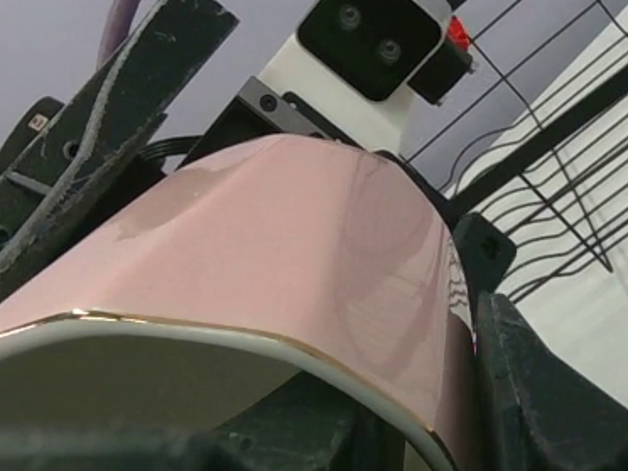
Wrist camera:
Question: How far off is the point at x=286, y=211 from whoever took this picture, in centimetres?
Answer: 11.4 centimetres

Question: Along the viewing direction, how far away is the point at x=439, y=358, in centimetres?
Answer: 10.2 centimetres

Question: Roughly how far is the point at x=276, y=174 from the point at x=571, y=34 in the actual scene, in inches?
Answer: 28.0 inches

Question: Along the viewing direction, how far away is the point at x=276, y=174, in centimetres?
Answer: 12.7 centimetres

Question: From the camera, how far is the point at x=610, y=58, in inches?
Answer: 27.0 inches

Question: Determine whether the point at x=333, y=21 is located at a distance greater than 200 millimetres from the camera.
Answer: yep

